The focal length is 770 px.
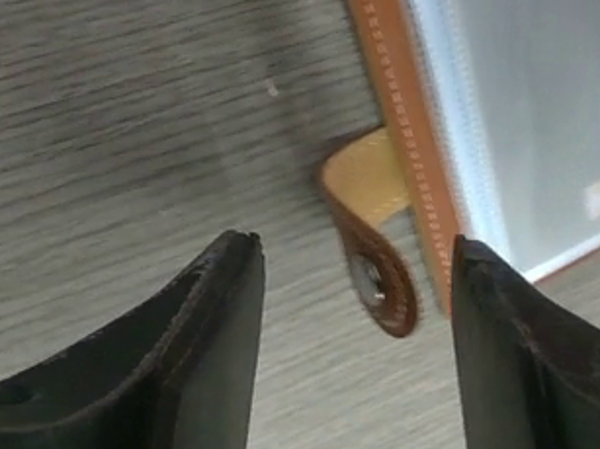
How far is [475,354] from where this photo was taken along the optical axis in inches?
4.90

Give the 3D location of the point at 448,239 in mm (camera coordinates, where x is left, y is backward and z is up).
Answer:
(-35, -180, -3)

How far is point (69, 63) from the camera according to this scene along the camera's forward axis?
136 mm

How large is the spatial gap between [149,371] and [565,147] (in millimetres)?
123

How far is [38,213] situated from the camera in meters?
0.147

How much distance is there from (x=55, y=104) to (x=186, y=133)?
0.96 inches

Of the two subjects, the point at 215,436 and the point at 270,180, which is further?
the point at 270,180

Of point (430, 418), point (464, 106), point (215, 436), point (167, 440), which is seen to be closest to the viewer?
point (167, 440)

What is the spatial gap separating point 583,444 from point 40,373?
0.057 metres

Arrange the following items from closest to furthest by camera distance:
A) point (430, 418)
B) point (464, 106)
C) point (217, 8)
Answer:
1. point (217, 8)
2. point (464, 106)
3. point (430, 418)

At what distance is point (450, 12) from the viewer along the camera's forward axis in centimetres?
14.9

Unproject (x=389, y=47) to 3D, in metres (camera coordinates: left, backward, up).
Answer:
(-0.018, -0.152, 0.036)

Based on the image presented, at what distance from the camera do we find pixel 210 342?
11.1 centimetres

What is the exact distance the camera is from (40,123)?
139 millimetres

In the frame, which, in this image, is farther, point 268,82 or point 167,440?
point 268,82

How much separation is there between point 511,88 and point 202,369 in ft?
0.309

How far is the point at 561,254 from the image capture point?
0.192 m

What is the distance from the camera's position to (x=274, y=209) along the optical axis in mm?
165

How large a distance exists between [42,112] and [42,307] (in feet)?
0.132

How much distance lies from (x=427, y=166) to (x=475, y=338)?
0.178 ft

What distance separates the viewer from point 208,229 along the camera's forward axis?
16.1 centimetres

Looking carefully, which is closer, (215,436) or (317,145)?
(215,436)

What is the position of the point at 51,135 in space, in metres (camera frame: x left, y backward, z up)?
(0.044, -0.141, 0.016)
